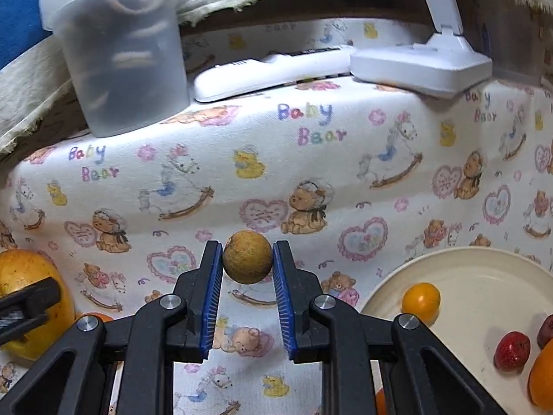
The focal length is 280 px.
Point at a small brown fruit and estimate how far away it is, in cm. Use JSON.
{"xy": [248, 252], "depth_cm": 11.3}
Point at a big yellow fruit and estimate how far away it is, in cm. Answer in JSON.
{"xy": [20, 272], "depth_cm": 14.2}
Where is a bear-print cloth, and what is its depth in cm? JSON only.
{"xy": [311, 176], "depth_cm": 15.5}
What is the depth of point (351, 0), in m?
0.222
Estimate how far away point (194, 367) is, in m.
0.154
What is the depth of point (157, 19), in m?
0.144
